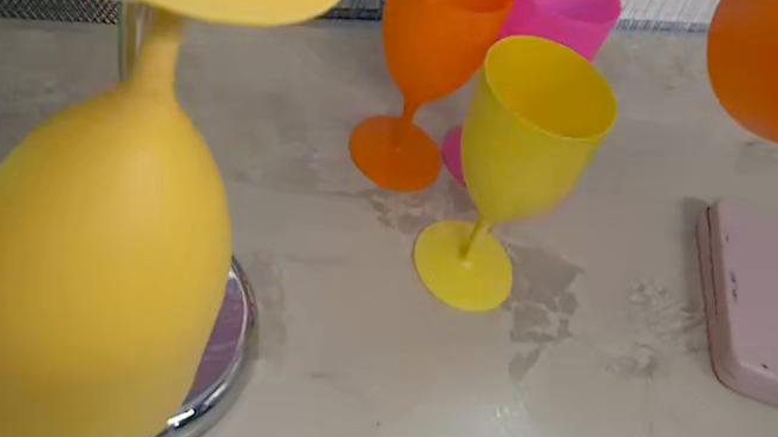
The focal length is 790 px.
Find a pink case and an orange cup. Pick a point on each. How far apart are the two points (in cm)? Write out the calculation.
Pink case: at (762, 351), depth: about 56.7 cm
Orange cup: at (439, 62), depth: about 52.4 cm
Gap in the image plane: about 29.9 cm
Depth gap = 56.7 - 52.4 = 4.3 cm
Total distance = sqrt(gap in the image plane^2 + depth gap^2) = sqrt(29.9^2 + 4.3^2) = 30.2 cm
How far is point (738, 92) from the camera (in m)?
0.334
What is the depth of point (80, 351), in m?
0.218
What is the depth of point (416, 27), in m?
0.517
